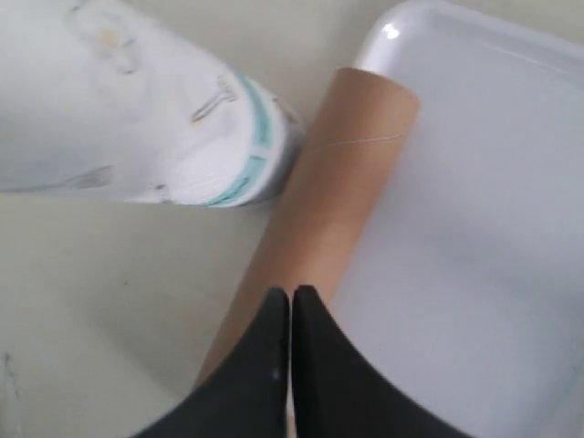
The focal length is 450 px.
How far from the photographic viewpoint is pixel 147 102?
0.506 ft

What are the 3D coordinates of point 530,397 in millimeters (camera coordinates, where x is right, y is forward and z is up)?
(125, 236, -103)

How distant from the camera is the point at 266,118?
240 millimetres

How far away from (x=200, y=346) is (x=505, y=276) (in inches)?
7.82

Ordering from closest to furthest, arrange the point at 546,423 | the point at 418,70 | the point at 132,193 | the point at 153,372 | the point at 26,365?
the point at 132,193
the point at 546,423
the point at 418,70
the point at 153,372
the point at 26,365

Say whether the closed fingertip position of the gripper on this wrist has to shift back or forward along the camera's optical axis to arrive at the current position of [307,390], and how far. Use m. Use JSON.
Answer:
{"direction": "back", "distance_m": 0.042}

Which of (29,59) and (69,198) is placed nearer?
(29,59)

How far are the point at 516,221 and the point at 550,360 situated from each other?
7.3cm

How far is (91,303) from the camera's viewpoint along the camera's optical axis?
0.35m

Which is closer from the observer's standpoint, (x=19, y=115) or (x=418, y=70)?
(x=19, y=115)

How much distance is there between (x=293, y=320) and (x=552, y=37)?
0.755 feet

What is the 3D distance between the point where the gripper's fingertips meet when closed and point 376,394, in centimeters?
5.2

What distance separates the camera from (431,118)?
0.875 feet

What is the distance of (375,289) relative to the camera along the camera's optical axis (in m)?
0.27

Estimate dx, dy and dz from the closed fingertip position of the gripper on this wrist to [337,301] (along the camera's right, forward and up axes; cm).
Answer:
(2.9, 15.7, -3.1)

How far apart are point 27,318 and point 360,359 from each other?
373 millimetres

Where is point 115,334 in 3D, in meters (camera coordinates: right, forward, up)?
(-0.131, 0.338, -0.100)

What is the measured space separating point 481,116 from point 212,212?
0.18 meters

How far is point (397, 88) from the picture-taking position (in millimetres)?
232

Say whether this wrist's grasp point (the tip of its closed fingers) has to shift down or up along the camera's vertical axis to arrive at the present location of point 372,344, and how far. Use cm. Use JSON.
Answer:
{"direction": "down", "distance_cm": 5.4}

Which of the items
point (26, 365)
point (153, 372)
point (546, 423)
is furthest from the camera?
point (26, 365)

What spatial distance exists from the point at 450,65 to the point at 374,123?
0.07 metres

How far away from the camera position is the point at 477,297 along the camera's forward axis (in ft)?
0.82

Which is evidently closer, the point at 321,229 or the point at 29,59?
the point at 29,59

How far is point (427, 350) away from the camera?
0.26 metres

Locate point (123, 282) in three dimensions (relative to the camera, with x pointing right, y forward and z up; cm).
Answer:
(-12.5, 33.9, -6.2)

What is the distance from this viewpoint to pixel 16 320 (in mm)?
375
